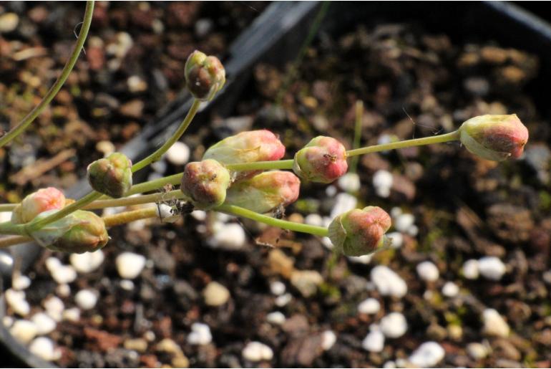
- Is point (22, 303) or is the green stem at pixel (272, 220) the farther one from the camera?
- Point (22, 303) is deeper.
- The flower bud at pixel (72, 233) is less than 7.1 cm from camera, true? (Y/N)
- N.
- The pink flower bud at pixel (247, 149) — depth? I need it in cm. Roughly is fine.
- Depth: 10 cm.
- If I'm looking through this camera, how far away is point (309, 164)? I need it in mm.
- It's about 99 mm away.
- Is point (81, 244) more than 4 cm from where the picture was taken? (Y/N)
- Y.
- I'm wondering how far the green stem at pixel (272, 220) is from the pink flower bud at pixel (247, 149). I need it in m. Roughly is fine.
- Roughly 0.01 m in a straight line.
